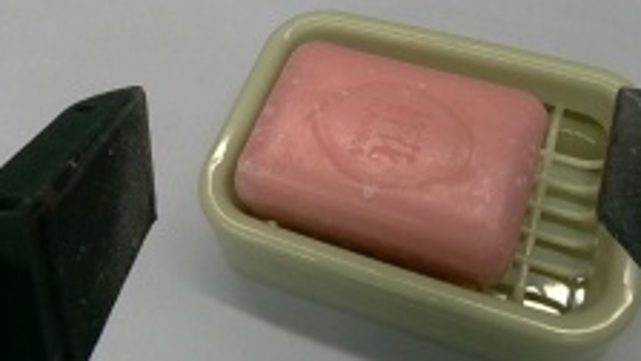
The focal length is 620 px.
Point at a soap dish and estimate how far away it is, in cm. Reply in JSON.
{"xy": [539, 325], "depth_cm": 15.1}
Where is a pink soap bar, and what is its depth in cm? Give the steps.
Position in the image: (387, 164)
Opposite edges: (256, 127), (528, 195)
Apparent size = sqrt((528 - 256)^2 + (195 - 127)^2) = 280 px
True size ≈ 7.5 cm
Depth = focal length * true size / apparent size = 620 * 7.5 / 280 = 16.6 cm
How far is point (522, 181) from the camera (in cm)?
16.1
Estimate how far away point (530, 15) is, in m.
0.242
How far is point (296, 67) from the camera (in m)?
0.185
